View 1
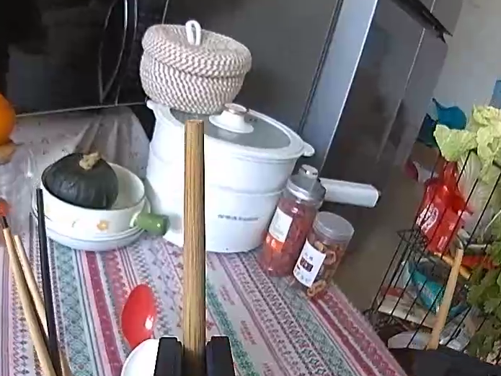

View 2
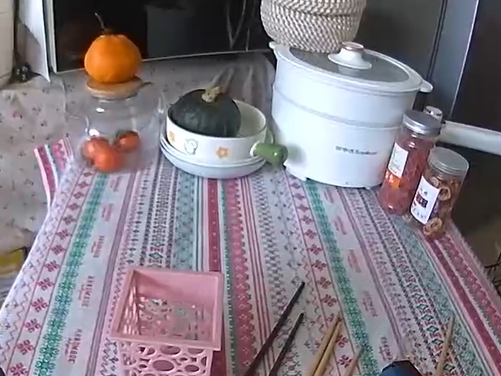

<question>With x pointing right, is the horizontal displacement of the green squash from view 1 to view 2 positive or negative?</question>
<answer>positive</answer>
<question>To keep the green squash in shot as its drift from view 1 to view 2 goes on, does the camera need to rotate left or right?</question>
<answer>right</answer>
